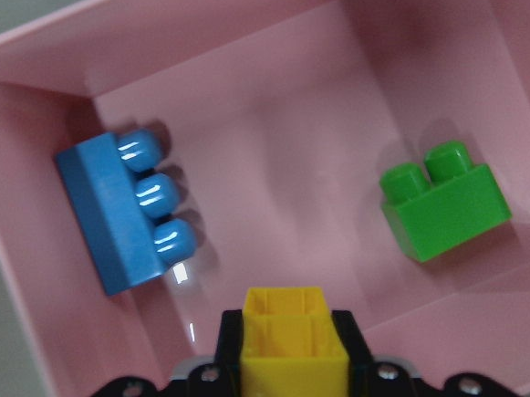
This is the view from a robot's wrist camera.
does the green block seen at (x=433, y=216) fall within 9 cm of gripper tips No
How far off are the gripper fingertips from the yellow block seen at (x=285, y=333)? 2.7 cm
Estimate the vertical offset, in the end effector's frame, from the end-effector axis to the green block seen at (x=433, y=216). Up by 2.4 cm
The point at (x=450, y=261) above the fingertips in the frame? Yes
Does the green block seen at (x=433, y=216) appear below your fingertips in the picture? No
